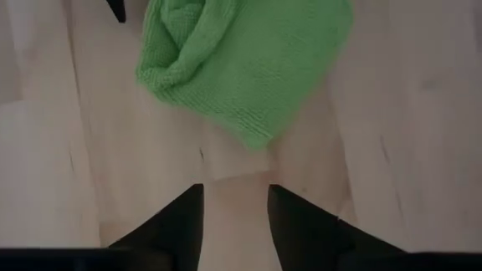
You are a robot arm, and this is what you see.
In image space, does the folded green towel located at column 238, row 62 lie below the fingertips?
no
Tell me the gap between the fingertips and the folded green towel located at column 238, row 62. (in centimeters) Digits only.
10.0
